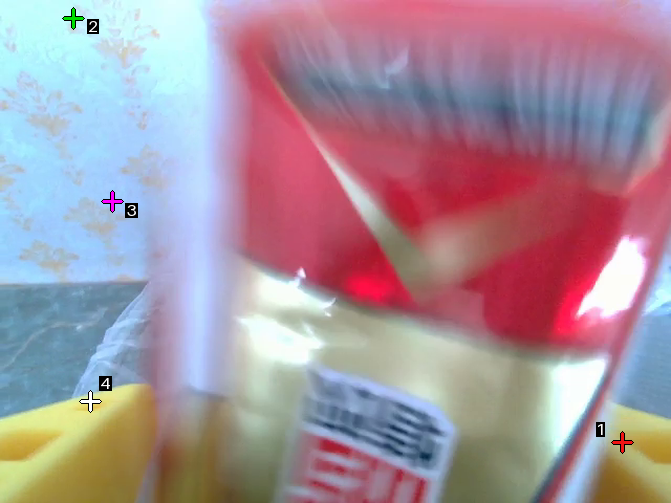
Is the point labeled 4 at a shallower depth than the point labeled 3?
Yes.
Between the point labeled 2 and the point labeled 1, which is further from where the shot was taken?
The point labeled 2.
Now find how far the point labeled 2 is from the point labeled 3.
17.1 cm.
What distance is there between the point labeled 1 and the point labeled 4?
9.7 cm.
